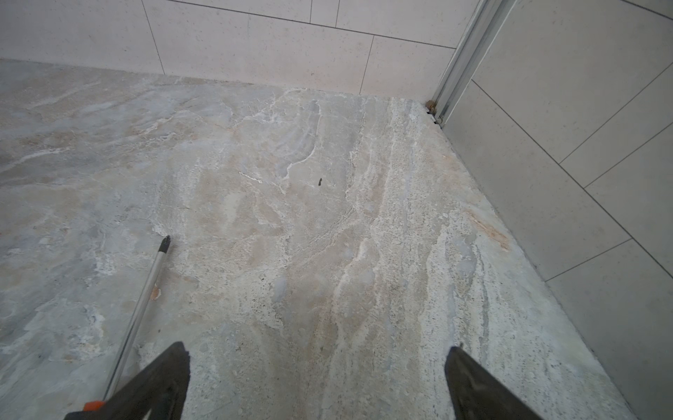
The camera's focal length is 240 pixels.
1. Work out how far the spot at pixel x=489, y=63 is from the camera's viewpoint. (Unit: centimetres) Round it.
roughly 34 cm
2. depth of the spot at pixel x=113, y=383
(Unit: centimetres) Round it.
roughly 13 cm
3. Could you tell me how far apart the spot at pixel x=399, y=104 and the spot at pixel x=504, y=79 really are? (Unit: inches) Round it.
roughly 5 in
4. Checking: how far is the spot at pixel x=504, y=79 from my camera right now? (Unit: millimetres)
roughly 322 mm
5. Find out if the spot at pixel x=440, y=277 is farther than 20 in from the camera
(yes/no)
no
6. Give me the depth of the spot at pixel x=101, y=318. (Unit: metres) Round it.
roughly 0.15 m
